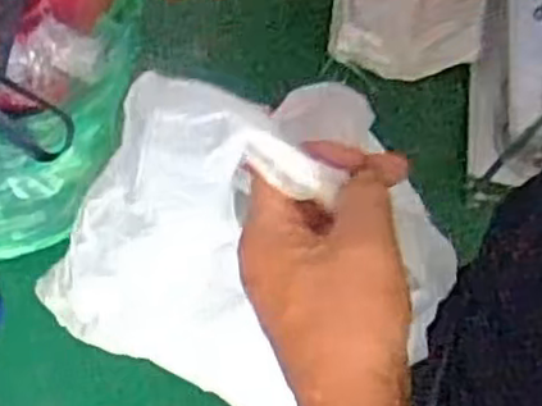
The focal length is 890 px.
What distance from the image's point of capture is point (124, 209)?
19.37 inches

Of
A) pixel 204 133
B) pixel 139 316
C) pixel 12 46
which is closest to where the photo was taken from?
pixel 204 133

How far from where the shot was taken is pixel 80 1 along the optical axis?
1.178 metres

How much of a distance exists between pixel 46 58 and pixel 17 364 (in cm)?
58.6

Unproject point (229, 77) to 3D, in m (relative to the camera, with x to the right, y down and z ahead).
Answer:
(-0.059, -0.176, 1.275)

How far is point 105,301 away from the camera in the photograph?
0.546 meters

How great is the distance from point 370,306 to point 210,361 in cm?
19.7

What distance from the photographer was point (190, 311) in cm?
53.0

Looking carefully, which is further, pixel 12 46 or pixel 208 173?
pixel 12 46

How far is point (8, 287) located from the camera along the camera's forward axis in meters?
1.494

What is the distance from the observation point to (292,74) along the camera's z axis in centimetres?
128.0

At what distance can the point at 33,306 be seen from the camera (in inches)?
59.46

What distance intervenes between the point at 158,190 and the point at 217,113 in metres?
0.060

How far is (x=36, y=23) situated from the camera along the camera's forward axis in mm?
1148

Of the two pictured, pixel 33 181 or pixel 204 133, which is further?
pixel 33 181

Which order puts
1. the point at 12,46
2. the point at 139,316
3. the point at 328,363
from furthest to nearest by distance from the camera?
the point at 12,46
the point at 139,316
the point at 328,363

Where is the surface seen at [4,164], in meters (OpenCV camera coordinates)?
(-0.355, -0.053, 1.164)

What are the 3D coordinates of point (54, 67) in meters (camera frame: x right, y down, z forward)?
(-0.286, -0.180, 1.170)

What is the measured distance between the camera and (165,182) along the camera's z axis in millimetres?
458

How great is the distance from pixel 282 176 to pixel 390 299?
7.5 centimetres

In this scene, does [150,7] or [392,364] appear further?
[150,7]

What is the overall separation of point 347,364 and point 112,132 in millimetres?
932

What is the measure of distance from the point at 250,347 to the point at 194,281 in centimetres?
6.2
